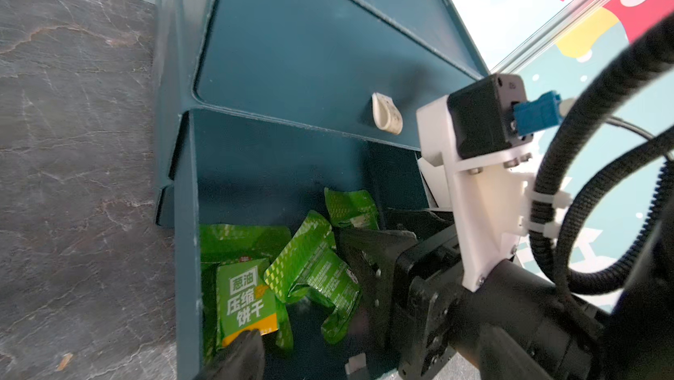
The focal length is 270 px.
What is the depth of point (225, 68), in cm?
11.0
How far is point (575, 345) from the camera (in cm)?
11.8
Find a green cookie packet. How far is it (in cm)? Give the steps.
Location: (309, 272)
Opposite edges: (286, 245), (356, 306)
Apparent size = √((356 − 286)² + (306 − 245)²) = 93 px
Real size ≈ 6.8 cm
Distance from the camera = focal length × real size ÷ apparent size = 270 × 6.8 ÷ 93 = 19.7 cm
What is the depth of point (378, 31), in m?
0.120
